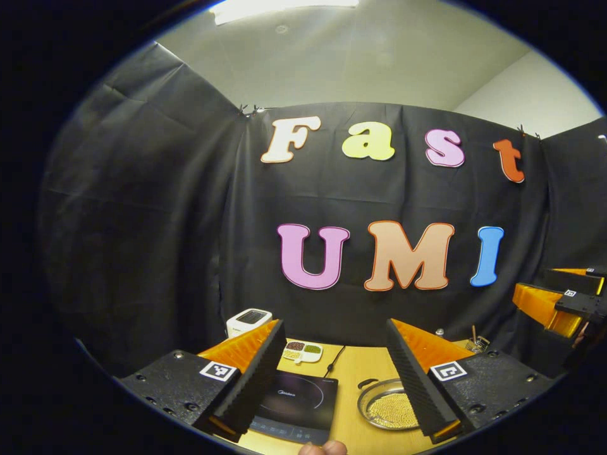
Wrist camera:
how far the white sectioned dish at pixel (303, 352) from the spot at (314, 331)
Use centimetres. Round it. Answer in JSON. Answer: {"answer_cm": 14}
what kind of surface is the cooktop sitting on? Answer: It's on a light, yellowish wood-look tabletop.
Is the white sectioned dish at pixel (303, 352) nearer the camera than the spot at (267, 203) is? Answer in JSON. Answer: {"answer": true}
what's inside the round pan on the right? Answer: There are lots of small yellowish grains or beans in the pan.
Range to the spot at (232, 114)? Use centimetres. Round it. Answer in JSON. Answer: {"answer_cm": 91}
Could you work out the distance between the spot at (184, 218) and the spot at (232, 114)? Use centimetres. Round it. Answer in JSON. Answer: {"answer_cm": 69}
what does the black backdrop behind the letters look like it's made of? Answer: It looks like black fabric or a similar flexible sheet, with visible creases.
